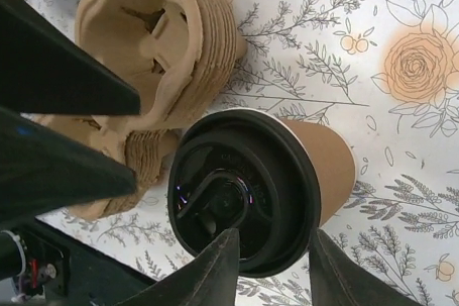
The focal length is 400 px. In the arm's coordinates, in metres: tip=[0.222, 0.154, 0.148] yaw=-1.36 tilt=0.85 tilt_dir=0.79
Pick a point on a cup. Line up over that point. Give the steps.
Cup: at (257, 173)
Where the gripper would land: (322, 213)
Offset right in the picture ≈ -0.025 m
Offset up in the picture ≈ 0.020 m
Picture right, in the arm's axes = (cos(yaw), sin(yaw)) = (cos(-1.36), sin(-1.36)) = (0.209, -0.978)
Picture up, in the arm's axes = (-sin(yaw), cos(yaw)) = (0.978, 0.209)
Move = offset right × picture right + offset up × picture up = -0.025 × (0.209, -0.978) + 0.020 × (0.978, 0.209) = (0.014, 0.029) m
Target = tip + move = (0.222, 0.154) + (0.014, 0.029) = (0.236, 0.183) m
Length of the move = √(0.014² + 0.029²) = 0.032 m
Lined up before moving (within 0.02 m)? 0.032 ≥ 0.02, so no
